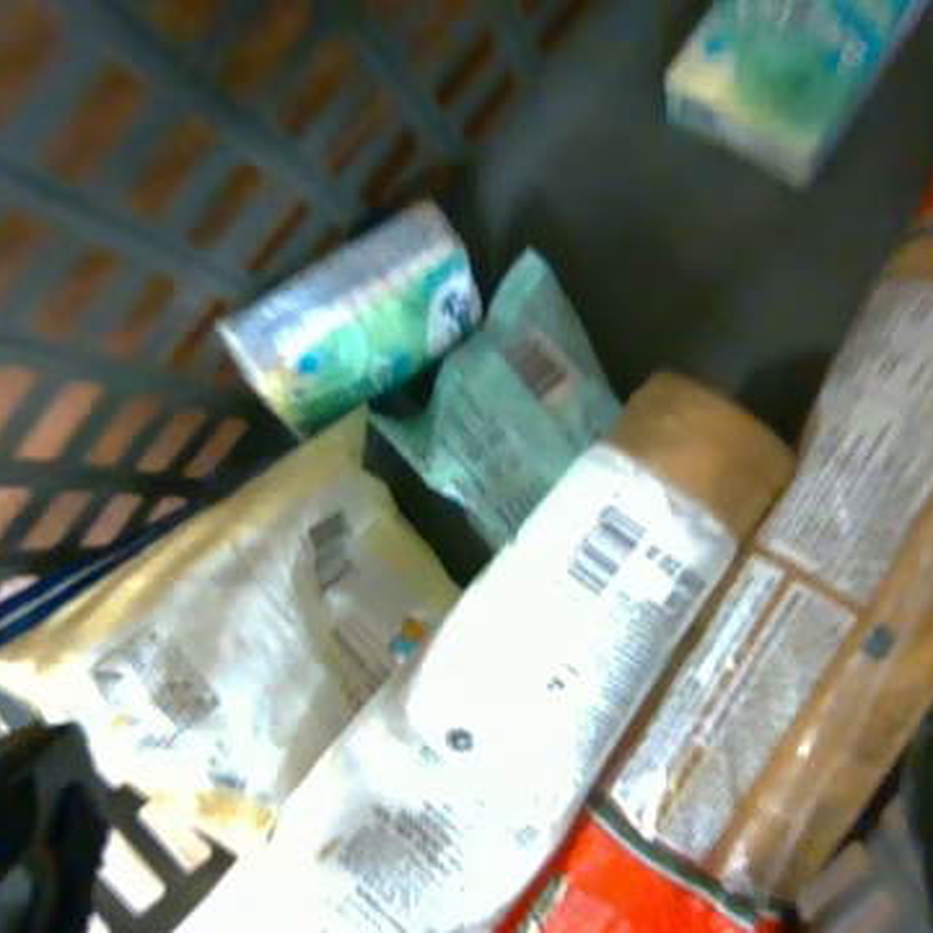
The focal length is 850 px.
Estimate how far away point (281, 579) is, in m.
0.239
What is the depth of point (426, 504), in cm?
28.9
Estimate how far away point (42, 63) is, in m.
0.153
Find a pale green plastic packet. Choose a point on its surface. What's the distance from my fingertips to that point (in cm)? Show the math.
Where the fingertips would meet: pixel (501, 766), depth: about 9.5 cm
Pale green plastic packet: pixel (524, 403), depth: about 25.5 cm
Forward = object depth - fingertip depth = 25.5 - 9.5 = 16.0 cm
Right of the fingertips: about 0.6 cm
Down from the fingertips: about -5.4 cm
Straight-line distance = sqrt(forward^2 + right^2 + down^2) = sqrt(16.0^2 + 0.6^2 + (-5.4)^2) = 16.9 cm
